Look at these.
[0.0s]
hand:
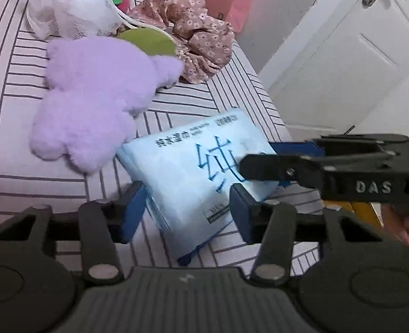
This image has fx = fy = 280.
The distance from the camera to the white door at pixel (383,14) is 71 cm.
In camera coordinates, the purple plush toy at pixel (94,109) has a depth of 15 cm.
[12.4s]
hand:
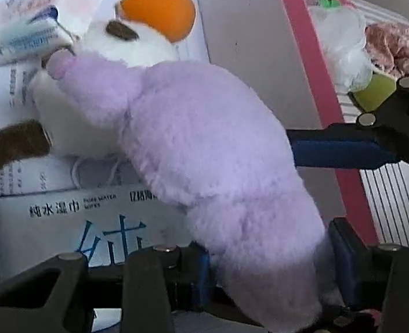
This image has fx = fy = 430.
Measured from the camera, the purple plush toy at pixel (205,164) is 13 cm away.
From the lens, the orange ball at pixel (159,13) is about 28 cm away.
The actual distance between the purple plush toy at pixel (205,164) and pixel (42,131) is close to 13 cm.
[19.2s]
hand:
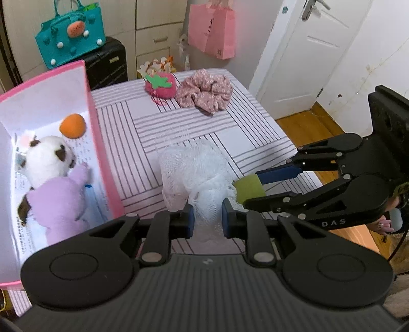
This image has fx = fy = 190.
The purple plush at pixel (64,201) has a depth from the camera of 17 cm.
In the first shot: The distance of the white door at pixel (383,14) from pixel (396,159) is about 88 cm.
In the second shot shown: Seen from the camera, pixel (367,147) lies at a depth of 16 cm.
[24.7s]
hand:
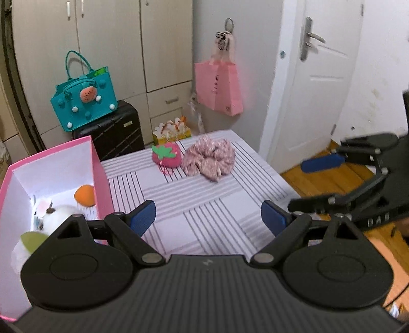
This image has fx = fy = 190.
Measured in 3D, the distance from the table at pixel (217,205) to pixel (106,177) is 24 cm.
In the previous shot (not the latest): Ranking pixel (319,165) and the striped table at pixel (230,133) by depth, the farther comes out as the striped table at pixel (230,133).
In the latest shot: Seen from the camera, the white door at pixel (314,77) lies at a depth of 85 cm.
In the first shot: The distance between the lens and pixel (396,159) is 15 cm.
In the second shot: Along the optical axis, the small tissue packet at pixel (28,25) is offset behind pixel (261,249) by 7 cm.
